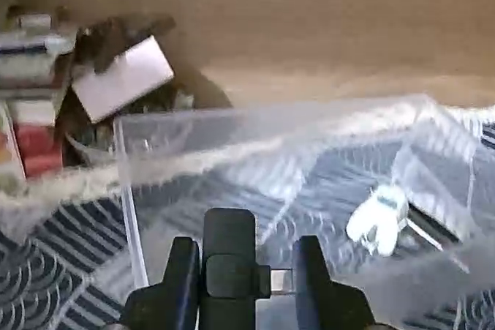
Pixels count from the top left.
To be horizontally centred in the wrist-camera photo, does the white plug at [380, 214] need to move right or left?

Left.

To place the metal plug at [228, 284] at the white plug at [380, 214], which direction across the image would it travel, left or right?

Right.

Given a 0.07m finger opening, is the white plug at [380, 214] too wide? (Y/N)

N.

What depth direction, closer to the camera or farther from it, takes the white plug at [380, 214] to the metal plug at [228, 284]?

Closer.

